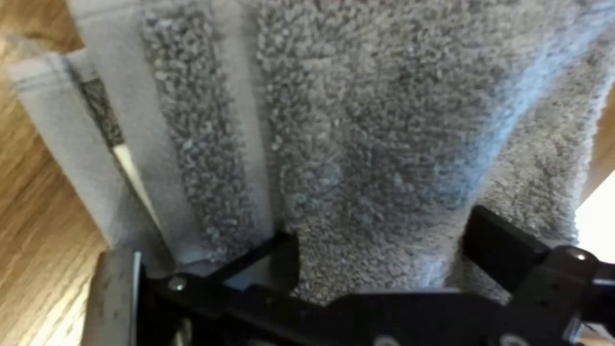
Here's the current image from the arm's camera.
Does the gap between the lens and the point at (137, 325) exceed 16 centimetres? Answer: Nope
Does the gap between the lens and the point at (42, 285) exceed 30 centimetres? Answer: Nope
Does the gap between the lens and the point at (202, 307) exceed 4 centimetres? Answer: Yep
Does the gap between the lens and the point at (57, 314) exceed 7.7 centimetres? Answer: Yep
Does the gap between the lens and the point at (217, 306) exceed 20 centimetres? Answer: Nope
